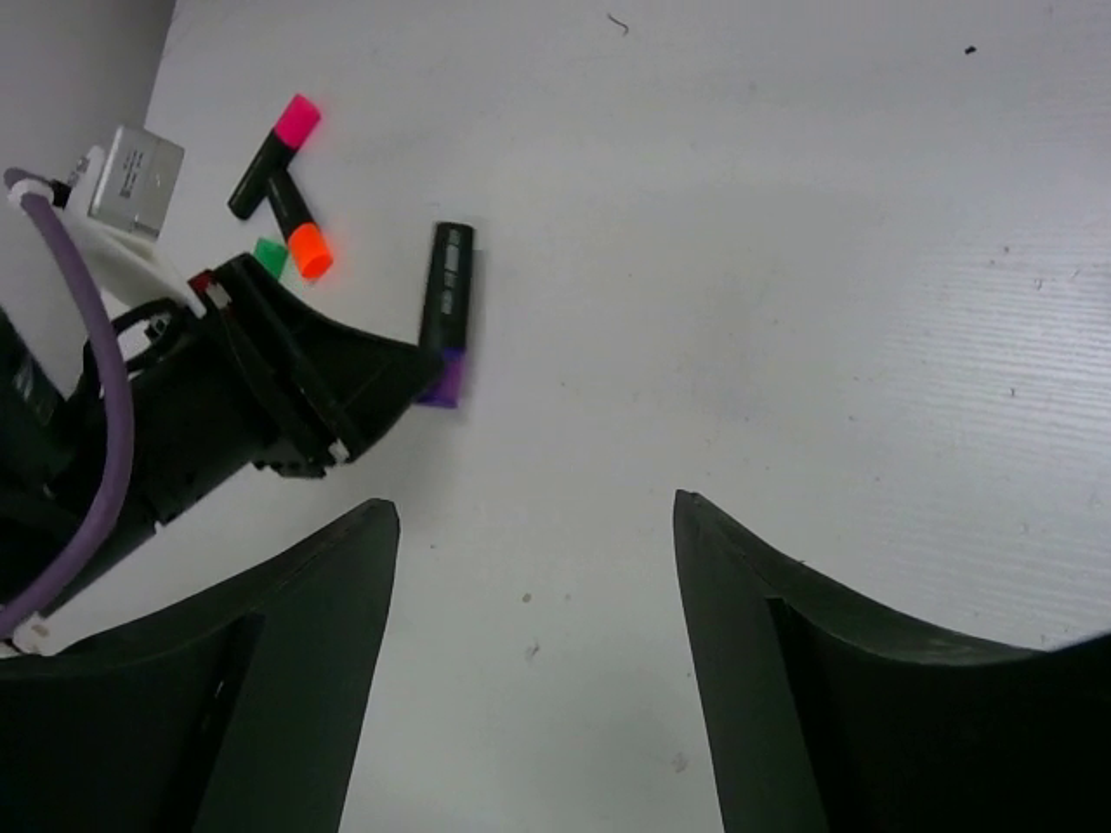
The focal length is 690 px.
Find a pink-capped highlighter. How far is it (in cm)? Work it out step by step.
Pixel: (299, 120)
Edge pixels: (234, 212), (310, 102)
Apparent span = √((310 - 234)² + (212 - 102)²) = 134 px
True span ≈ 10.2 cm
Distance = focal length × true span / apparent span = 690 × 10.2 / 134 = 52.5 cm
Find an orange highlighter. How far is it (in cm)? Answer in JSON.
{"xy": [302, 235], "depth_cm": 47.1}
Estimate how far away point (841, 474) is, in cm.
29.4
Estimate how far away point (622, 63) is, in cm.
38.0
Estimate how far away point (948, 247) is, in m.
0.285
